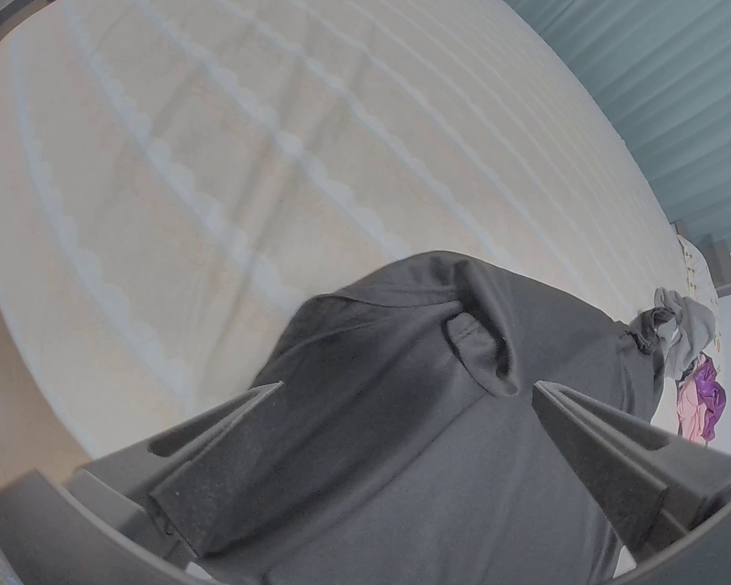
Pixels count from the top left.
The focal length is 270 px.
- point <263, 119> depth estimate: 17.2 cm
- measured depth of point <539, 275>: 24.0 cm
- point <170, 206> depth: 14.4 cm
- depth reading for point <248, 196>: 16.2 cm
- point <223, 123> camera range: 16.2 cm
- distance camera to point <201, 402>: 13.4 cm
